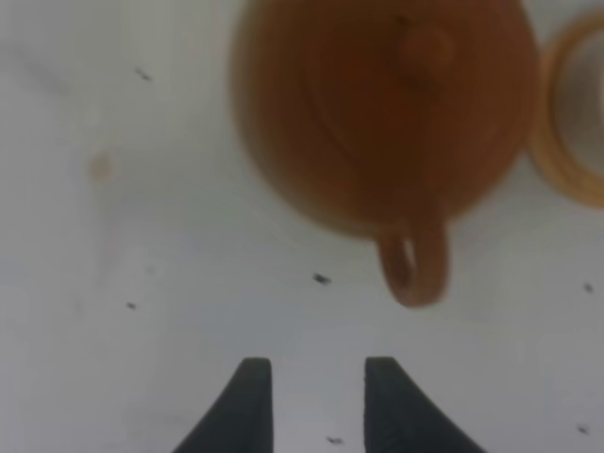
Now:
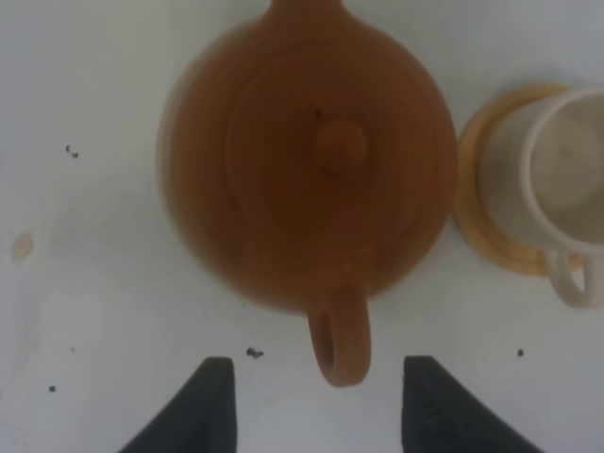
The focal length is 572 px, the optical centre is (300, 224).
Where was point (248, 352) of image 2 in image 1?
[315, 278]
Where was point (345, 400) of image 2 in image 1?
[408, 327]
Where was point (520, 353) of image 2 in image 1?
[587, 287]
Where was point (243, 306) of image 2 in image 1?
[310, 233]
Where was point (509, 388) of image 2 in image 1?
[573, 320]
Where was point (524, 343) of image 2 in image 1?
[592, 278]
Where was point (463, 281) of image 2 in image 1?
[532, 213]
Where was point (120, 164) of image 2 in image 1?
[190, 90]
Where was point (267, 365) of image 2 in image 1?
[332, 291]
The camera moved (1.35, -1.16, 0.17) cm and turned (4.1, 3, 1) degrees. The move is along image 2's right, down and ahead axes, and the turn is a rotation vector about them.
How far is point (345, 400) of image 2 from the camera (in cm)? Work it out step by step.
Same point in image 1: (408, 327)
Lens distortion: small
With the camera's turn undone = (408, 327) rotated by (-4.1, -3, -1) degrees = (381, 367)
Parallax in x = 381 - 345 = 36 px
Pixels from centre = 381 - 300 = 81 px
Depth = (focal length × move right - pixels from centre × move ahead) / parallax = (572 × 1.35 - 81 × 0.17) / 36 = (772.2 - 13.77) / 36 = 758.43 / 36 = 21.1 cm
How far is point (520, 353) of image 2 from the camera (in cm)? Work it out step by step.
Same point in image 1: (587, 287)
Lens distortion: small
With the camera's turn undone = (587, 287) rotated by (-4.1, -3, -1) degrees = (554, 322)
Parallax in x = 554 - 520 = 34 px
Pixels from centre = 554 - 300 = 254 px
Depth = (focal length × move right - pixels from centre × move ahead) / parallax = (572 × 1.35 - 254 × 0.17) / 34 = (772.2 - 43.18) / 34 = 729.02 / 34 = 21.4 cm
